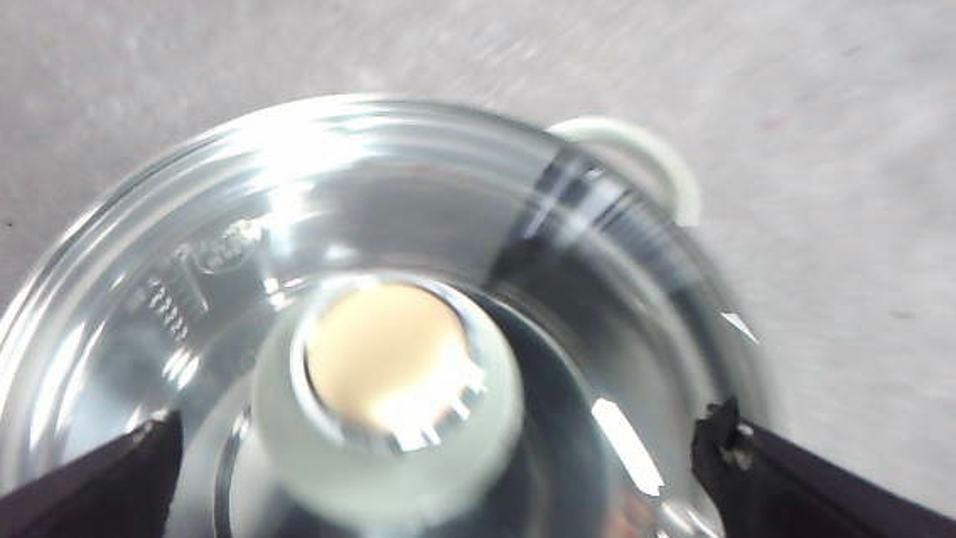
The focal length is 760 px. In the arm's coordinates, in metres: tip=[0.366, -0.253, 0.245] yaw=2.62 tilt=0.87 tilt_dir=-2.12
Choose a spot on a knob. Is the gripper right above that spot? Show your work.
Knob: at (386, 405)
Going straight down, the gripper lands at: (431, 525)
Gap right in the image ≈ -0.012 m
Gap up in the image ≈ 0.022 m
Image right, in the arm's axes = (cos(yaw), sin(yaw)) = (cos(2.62), sin(2.62)) = (-0.867, 0.498)
Image up, in the arm's axes = (-sin(yaw), cos(yaw)) = (-0.498, -0.867)
Move = gap right * image right + gap up * image up = -0.012 * (-0.867, 0.498) + 0.022 * (-0.498, -0.867) = (-0.001, -0.025) m
New position = tip + move = (0.366, -0.253) + (-0.001, -0.025) = (0.365, -0.278) m
Distance to move = sqrt((-0.001)^2 + (-0.025)^2) = 0.025 m
Lined up (within 0.02 m)? 0.025 >= 0.02, so no
